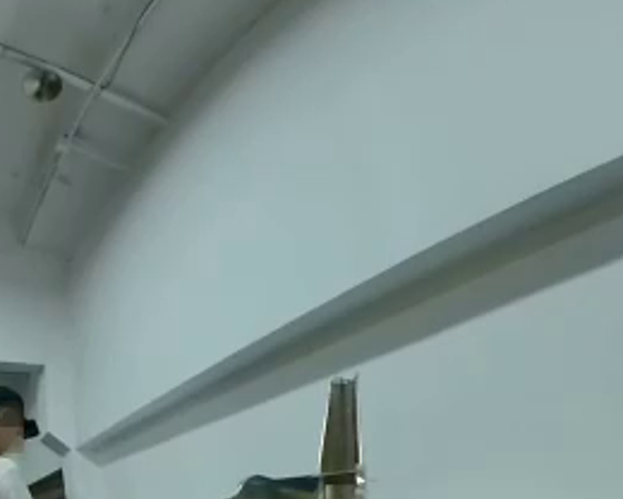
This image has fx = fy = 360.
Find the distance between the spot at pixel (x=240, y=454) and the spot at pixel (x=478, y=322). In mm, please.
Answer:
They're about 1055 mm apart.
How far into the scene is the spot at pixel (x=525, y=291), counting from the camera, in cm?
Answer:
It's roughly 80.3 cm from the lens.
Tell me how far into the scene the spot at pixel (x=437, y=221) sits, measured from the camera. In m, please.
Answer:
It's 0.852 m away.
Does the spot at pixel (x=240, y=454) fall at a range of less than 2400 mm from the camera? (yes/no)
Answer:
yes
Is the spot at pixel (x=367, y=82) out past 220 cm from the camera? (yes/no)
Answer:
no
